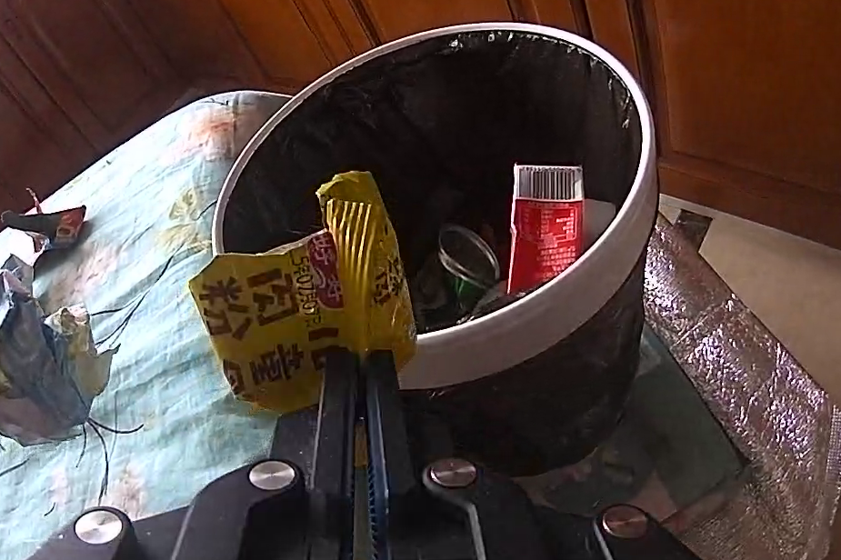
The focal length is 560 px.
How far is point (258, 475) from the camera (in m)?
0.077
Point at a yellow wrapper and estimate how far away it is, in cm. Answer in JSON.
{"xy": [301, 299], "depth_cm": 12.0}
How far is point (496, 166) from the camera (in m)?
0.331
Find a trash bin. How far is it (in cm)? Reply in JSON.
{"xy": [442, 110], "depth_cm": 32.1}
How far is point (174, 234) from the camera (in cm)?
32.1
